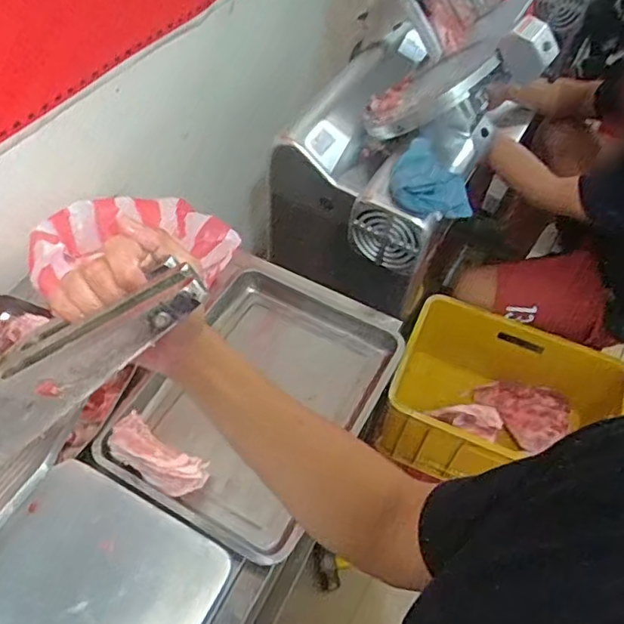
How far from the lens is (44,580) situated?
0.606 metres

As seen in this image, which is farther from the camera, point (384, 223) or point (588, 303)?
point (588, 303)

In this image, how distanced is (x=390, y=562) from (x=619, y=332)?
3.680 feet

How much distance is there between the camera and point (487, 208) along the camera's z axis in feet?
5.843

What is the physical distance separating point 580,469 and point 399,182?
744mm

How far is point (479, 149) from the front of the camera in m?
1.150

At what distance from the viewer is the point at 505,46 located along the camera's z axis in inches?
38.61

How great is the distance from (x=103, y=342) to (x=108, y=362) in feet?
0.044

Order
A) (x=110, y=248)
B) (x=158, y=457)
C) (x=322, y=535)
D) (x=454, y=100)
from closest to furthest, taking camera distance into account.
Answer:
1. (x=110, y=248)
2. (x=322, y=535)
3. (x=158, y=457)
4. (x=454, y=100)

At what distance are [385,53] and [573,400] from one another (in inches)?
38.54

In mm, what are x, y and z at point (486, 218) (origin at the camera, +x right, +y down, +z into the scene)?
(531, -285, 1799)

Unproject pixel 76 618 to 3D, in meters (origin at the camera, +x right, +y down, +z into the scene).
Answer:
(-0.235, 0.306, 0.588)

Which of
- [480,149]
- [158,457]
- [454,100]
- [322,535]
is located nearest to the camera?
[322,535]

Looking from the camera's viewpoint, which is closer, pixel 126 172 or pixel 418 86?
pixel 418 86

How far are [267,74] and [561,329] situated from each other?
3.323ft

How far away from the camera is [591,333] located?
141.4cm

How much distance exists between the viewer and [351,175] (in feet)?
4.054

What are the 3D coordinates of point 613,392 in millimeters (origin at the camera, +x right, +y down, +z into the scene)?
(755, 202, 1478)

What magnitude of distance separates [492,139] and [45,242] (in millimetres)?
866

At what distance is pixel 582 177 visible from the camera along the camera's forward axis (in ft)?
3.967

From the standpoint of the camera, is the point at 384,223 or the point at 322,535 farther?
the point at 384,223

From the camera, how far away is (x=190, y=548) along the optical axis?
24.76 inches

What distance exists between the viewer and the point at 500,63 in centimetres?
100.7
